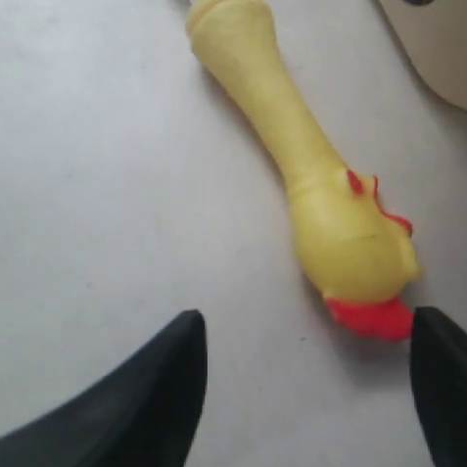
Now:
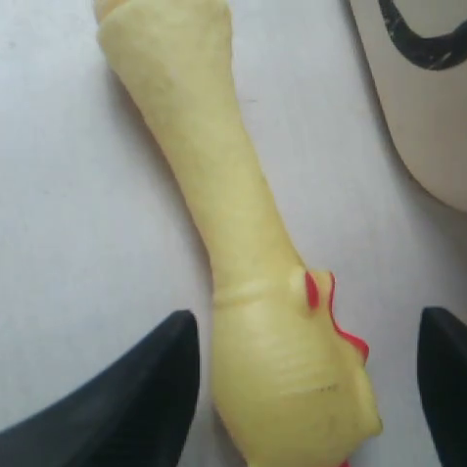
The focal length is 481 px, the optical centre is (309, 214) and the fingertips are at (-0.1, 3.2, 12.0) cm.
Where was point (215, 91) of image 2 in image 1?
[266, 60]
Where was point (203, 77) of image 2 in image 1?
[256, 53]
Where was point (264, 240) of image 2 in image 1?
[313, 151]
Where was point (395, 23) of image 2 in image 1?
out of view
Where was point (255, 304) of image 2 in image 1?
[314, 192]
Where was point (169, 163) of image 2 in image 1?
[246, 115]
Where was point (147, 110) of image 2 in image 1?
[226, 84]
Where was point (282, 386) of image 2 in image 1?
[336, 236]
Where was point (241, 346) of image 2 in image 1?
[306, 217]
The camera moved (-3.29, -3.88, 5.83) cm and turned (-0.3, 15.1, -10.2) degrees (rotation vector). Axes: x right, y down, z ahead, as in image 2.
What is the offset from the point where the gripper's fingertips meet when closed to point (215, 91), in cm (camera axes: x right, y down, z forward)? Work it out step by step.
Match in image 1: (266, 60)
Lens distortion: small
With the camera's turn undone = (266, 60) rotated by (0.3, -15.1, 10.2) degrees = (163, 32)
Shift in y = 32 - 91 = -59 px
Pixels from centre = 32 - 214 = -182 px
Depth = (focal length · move down - pixels from centre · move ahead) / shift = (481 · (-3.88) - (-182) · 5.83) / (-59) = (-1866.28 - (-1061.06)) / (-59) = -805.22 / (-59) = 13.6 cm
Right of the camera = (x - centre x) · depth / focal length = (215 - 309) · 13.6 / 481 = -2.7 cm
Down from the camera = (y - centre y) · depth / focal length = (91 - 214) · 13.6 / 481 = -3.5 cm
From the fingertips = (right, down, depth) - fingertips = (-2.7, -3.5, 13.6) - (-0.1, 3.2, 12.0) = (-2.6, -6.7, 1.6) cm
Between the fingers? no
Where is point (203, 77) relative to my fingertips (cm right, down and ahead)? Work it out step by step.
Match in image 1: (256, 53)
Lens distortion: small
With the camera's turn undone = (256, 53) rotated by (0.3, -15.1, 10.2) degrees = (154, 22)
Shift in y = 22 - 77 = -55 px
Pixels from centre = 22 - 214 = -192 px
Depth = (focal length · move down - pixels from centre · move ahead) / shift = (481 · (-3.88) - (-192) · 5.83) / (-55) = (-1866.28 - (-1119.36)) / (-55) = -746.92 / (-55) = 13.6 cm
Right of the camera = (x - centre x) · depth / focal length = (203 - 309) · 13.6 / 481 = -3.0 cm
Down from the camera = (y - centre y) · depth / focal length = (77 - 214) · 13.6 / 481 = -3.9 cm
From the fingertips = (right, down, depth) - fingertips = (-3.0, -3.9, 13.6) - (-0.1, 3.2, 12.0) = (-2.9, -7.1, 1.6) cm
Between the fingers? no
